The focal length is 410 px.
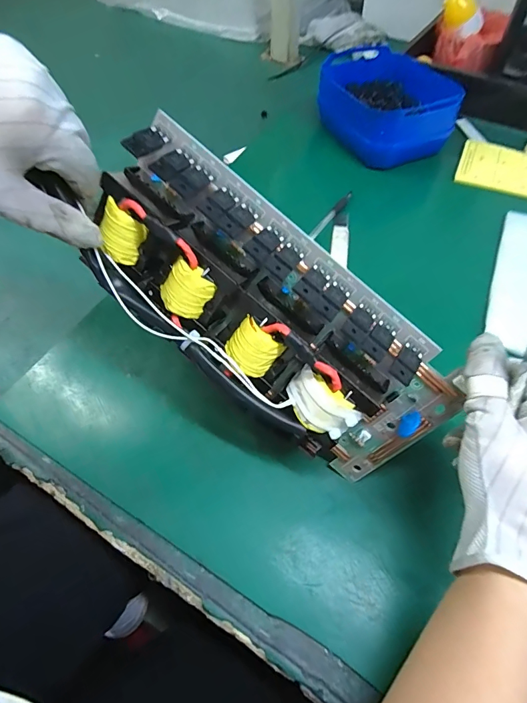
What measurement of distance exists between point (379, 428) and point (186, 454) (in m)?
0.172

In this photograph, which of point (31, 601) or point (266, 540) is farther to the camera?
point (31, 601)

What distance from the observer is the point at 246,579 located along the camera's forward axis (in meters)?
0.313

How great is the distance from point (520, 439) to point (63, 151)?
0.956ft

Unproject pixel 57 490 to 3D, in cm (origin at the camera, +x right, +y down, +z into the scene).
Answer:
(-17.9, 12.1, 35.4)

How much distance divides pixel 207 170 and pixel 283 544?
0.285 metres

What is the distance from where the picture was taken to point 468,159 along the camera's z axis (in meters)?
0.583

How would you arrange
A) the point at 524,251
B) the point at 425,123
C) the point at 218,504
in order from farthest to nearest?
the point at 425,123 > the point at 524,251 > the point at 218,504

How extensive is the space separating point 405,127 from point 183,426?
46.9 centimetres

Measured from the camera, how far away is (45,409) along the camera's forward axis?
0.391 m

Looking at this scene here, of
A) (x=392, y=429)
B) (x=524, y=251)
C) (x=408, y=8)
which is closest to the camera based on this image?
(x=392, y=429)

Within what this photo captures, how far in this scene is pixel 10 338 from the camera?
0.446 meters

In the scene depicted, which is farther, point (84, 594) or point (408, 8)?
point (408, 8)

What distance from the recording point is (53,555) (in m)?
0.393

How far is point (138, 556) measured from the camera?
32.6 cm

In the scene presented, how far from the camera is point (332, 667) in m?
0.281

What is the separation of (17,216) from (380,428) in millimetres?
278

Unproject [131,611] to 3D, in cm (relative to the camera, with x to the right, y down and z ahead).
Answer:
(-22.6, 44.6, 70.2)

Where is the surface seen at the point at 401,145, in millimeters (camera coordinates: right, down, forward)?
(187, -280, 549)

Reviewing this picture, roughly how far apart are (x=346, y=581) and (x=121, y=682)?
0.915 feet

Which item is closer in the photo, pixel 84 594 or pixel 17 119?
pixel 17 119

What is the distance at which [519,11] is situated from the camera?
617 millimetres

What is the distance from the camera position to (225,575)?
315 millimetres
